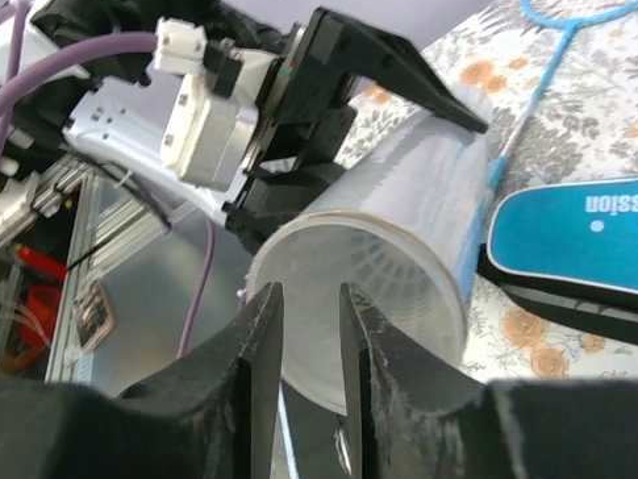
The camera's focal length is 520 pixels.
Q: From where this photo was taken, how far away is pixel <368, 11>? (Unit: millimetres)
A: About 762 millimetres from the camera.
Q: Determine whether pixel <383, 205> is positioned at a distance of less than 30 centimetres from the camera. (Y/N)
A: Y
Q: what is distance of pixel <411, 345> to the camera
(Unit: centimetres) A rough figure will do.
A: That's 10 centimetres.
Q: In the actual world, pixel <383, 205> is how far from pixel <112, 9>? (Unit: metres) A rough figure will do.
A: My estimate is 0.25 metres.
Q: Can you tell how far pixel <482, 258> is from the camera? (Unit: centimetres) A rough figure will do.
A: That's 50 centimetres.
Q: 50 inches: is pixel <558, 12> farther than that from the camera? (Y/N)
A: N
